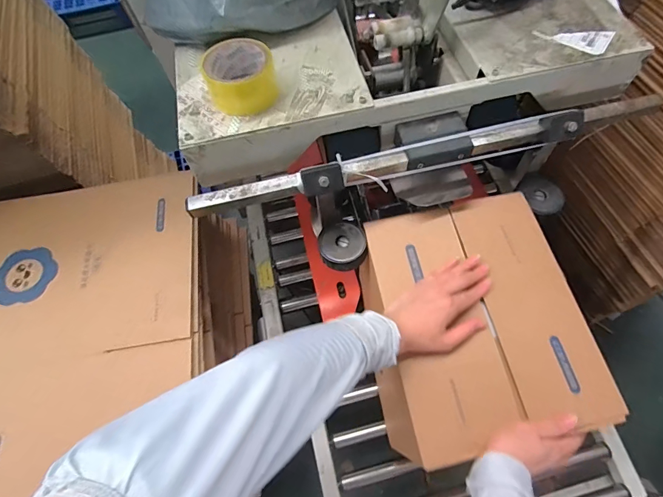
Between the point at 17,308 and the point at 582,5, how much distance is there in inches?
41.17

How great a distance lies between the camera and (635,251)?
848mm

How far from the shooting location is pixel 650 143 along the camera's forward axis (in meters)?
0.719

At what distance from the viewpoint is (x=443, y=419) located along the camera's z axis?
1.496 feet

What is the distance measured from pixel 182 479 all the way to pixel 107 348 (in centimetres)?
48.9

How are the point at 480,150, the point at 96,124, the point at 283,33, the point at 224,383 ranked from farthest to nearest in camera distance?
the point at 96,124 > the point at 283,33 > the point at 480,150 > the point at 224,383

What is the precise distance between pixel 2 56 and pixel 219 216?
523mm

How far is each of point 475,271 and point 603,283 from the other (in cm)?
70.4

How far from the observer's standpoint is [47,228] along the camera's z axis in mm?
752

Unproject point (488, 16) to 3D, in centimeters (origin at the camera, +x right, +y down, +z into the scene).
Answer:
(24.8, -36.6, 58.0)

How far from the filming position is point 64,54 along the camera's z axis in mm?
1052

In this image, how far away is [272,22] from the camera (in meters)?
0.568

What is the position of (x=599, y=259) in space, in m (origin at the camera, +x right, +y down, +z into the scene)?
(0.708, 0.028, 0.962)

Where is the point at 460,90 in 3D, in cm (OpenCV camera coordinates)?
(18.1, -22.2, 51.8)

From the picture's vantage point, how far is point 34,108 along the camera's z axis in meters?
0.815

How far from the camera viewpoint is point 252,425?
0.270 metres

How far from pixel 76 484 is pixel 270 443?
0.409 ft

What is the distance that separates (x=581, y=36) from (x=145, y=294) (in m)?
0.804

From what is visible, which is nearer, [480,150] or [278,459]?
[278,459]

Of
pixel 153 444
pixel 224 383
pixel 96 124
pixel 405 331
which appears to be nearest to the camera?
pixel 153 444

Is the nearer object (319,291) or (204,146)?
(204,146)

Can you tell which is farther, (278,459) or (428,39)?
(428,39)

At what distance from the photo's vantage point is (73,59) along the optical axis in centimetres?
109.9
